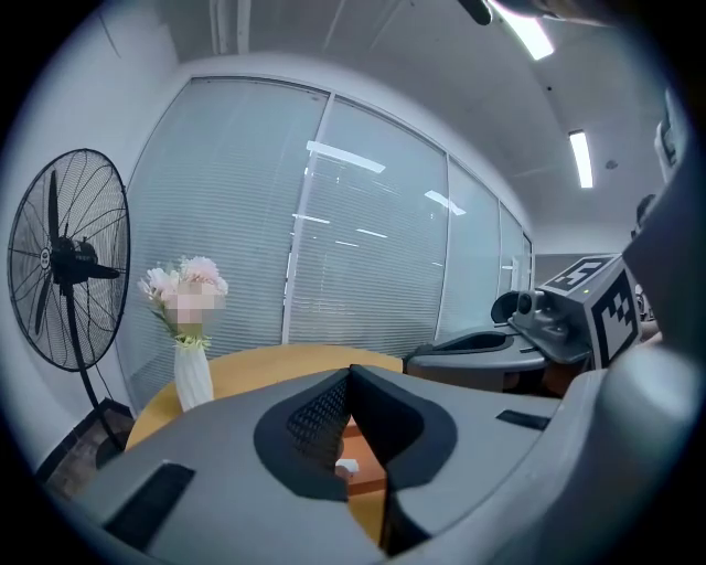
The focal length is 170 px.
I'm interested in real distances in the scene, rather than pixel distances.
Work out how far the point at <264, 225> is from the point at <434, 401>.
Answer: ~954 millimetres
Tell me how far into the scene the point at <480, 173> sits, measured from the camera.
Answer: ~1615 millimetres
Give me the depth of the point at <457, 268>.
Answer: ~1431 millimetres
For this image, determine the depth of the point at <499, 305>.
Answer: ~700 millimetres
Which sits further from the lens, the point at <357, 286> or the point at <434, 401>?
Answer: the point at <357, 286>
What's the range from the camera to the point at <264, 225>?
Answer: ~787 millimetres
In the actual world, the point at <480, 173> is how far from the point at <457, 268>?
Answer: ~1452 millimetres
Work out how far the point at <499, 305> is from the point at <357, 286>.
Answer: ~803 millimetres
